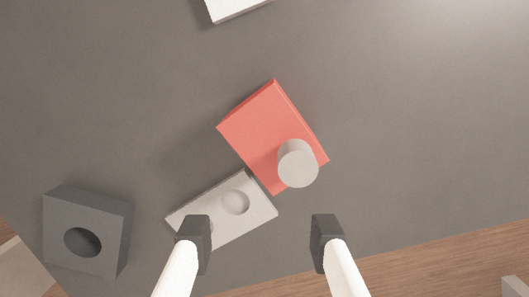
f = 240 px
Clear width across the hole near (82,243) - 5cm
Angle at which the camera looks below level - 71°
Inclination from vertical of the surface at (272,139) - 90°
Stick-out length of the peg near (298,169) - 3cm
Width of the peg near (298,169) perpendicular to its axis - 3cm
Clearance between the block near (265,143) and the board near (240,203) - 3cm
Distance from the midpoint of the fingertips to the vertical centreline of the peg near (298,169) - 2cm
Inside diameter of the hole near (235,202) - 3cm
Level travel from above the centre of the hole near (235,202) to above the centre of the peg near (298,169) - 10cm
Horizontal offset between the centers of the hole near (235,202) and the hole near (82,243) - 19cm
